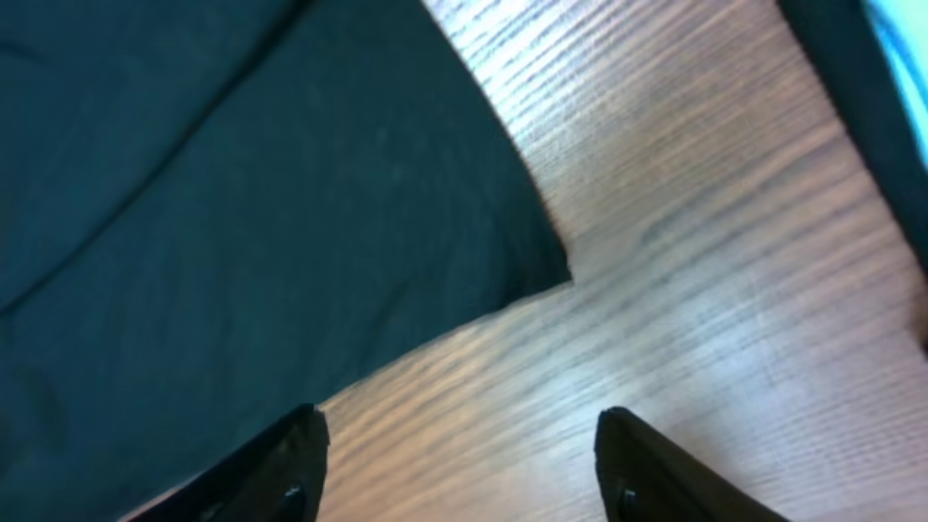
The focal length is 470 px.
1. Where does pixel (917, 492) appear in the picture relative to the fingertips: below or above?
Below.
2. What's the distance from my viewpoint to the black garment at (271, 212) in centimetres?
Around 21.5 cm.
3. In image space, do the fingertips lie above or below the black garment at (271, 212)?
Below.
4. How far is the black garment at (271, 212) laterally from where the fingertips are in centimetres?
Left by 8.7 cm.
